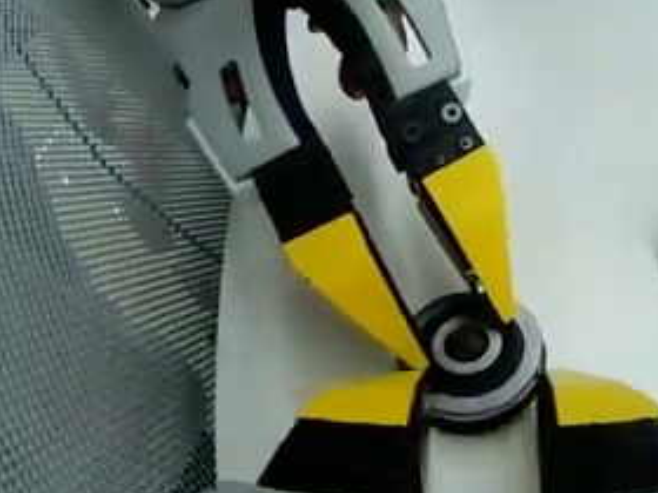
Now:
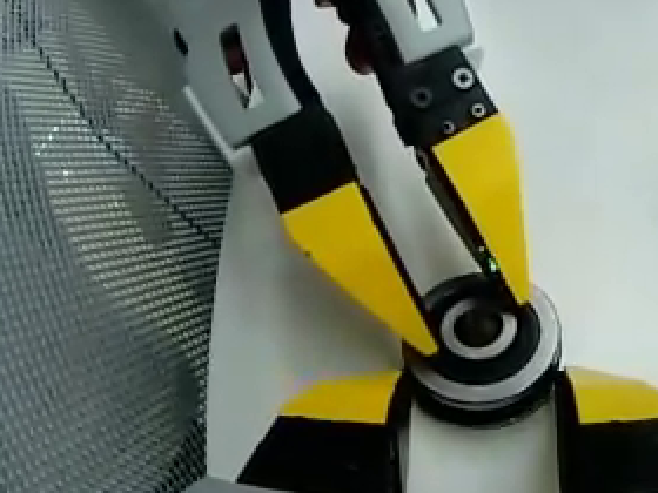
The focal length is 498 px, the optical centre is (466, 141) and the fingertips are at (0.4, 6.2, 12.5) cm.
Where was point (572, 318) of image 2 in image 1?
[554, 326]
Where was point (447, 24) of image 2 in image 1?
[436, 59]
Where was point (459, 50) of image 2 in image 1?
[447, 84]
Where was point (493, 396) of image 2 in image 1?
[480, 407]
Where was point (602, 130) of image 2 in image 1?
[585, 143]
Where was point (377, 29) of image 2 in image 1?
[369, 63]
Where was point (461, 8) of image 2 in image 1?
[450, 42]
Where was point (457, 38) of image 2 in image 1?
[445, 73]
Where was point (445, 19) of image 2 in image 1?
[434, 54]
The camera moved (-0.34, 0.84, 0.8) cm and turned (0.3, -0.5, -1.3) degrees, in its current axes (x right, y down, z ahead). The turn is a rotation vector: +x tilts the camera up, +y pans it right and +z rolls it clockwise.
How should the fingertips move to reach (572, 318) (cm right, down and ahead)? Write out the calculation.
Same point in image 1: (554, 326)
Lens distortion: small
Without the rotation = (554, 326) rotated by (-0.3, 0.5, 1.3) degrees = (554, 331)
Shift in x = 554 - 572 = -18 px
Pixels from centre = 554 - 466 = 88 px
Depth = (focal length * move right - pixels from centre * move ahead) / shift = (498 * (-0.34) - 88 * 0.8) / (-18) = (-169.32 - 70.4) / (-18) = -239.72 / (-18) = 13.3 cm
Right of the camera ≈ 3.0 cm
Down from the camera ≈ 5.0 cm
Offset = (right, down, depth) - fingertips = (3.0, 5.0, 13.3) - (0.4, 6.2, 12.5) = (2.6, -1.2, 0.8) cm
Would closing now pinch that exact spot? maybe
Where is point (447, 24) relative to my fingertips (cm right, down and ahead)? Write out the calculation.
Same point in image 1: (436, 59)
Lens distortion: small
Without the rotation = (436, 59) rotated by (-0.3, 0.5, 1.3) degrees = (442, 61)
Shift in y = 61 - 24 = 37 px
Pixels from centre = 61 - 141 = -80 px
Depth = (focal length * move down - pixels from centre * move ahead) / shift = (498 * 0.84 - (-80) * 0.8) / 37 = (418.32 - (-64)) / 37 = 482.32 / 37 = 13.0 cm
Right of the camera = (x - centre x) * depth / focal length = (447 - 466) * 13.0 / 498 = -0.5 cm
Down from the camera = (y - centre y) * depth / focal length = (24 - 141) * 13.0 / 498 = -3.1 cm
Offset = (right, down, depth) - fingertips = (-0.5, -3.1, 13.0) - (0.4, 6.2, 12.5) = (-0.9, -9.3, 0.5) cm
Would closing now pinch that exact spot? no
